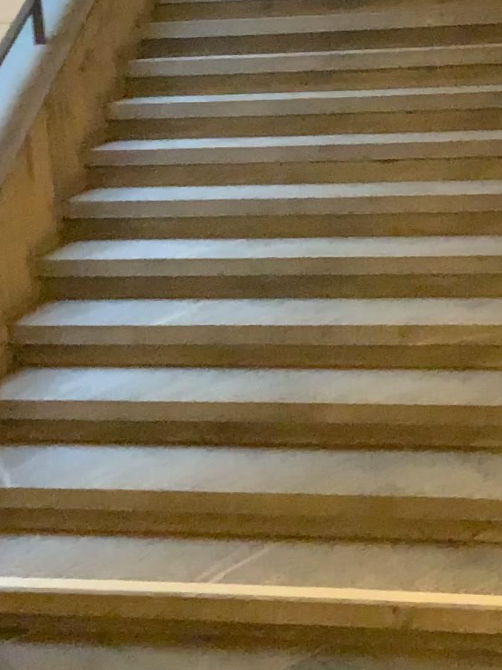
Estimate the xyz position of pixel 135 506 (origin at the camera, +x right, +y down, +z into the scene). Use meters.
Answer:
(-0.32, 0.48, 3.29)

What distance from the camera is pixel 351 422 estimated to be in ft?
11.4

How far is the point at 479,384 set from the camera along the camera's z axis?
352 centimetres

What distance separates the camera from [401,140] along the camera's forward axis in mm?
4486

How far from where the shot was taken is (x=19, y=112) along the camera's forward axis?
4.19 m

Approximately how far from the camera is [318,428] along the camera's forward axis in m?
3.48

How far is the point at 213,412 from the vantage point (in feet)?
11.7

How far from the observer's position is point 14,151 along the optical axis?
4084 millimetres

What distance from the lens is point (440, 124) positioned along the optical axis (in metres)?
4.52

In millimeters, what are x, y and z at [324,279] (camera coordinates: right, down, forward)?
(248, -189, 3996)

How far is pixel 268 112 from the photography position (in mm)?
4747

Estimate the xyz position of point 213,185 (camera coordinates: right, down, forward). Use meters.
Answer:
(-0.14, -0.56, 4.45)
